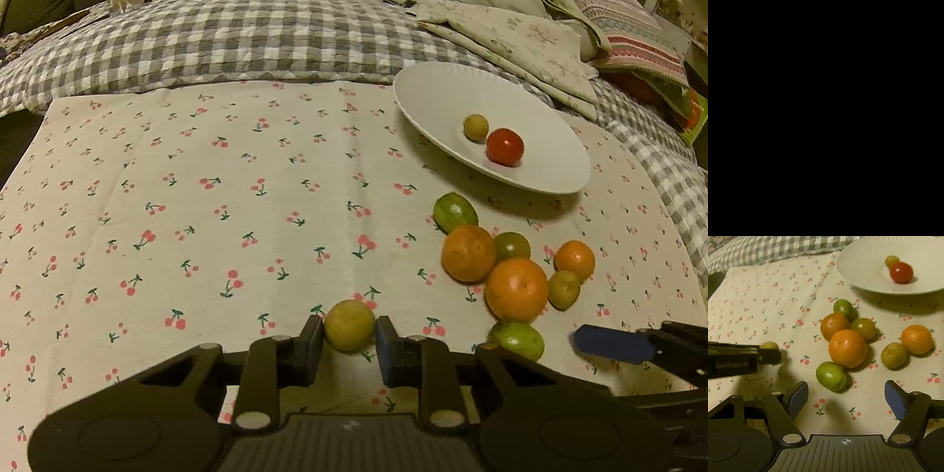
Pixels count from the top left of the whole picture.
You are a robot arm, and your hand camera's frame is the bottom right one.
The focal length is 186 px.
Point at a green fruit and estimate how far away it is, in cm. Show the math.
Pixel: (831, 375)
Edges: (817, 368), (847, 384)
Span in pixels = sqrt((847 - 817)**2 + (384 - 368)**2) = 34 px
Physical span ~ 3.6 cm
Depth = focal length * physical span / span in pixels = 186 * 3.6 / 34 = 19.7 cm
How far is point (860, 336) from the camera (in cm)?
19.9
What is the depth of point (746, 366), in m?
0.138
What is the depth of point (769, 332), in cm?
27.6
